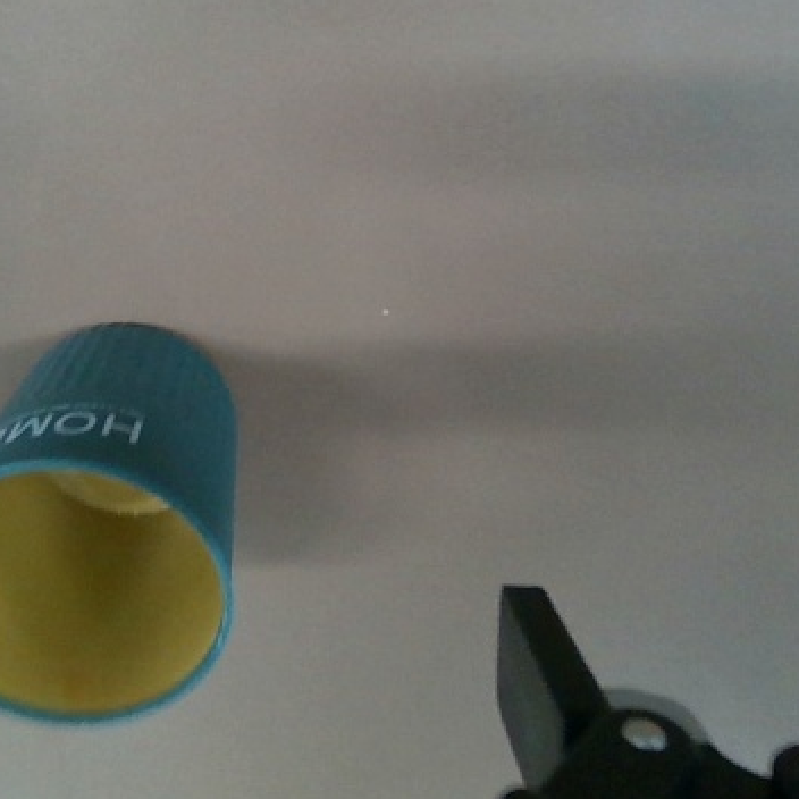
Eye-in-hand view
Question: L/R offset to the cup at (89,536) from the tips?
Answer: Left 6.3 cm

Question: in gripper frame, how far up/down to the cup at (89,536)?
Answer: Down 4.3 cm

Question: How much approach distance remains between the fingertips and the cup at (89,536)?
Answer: About 13.6 cm

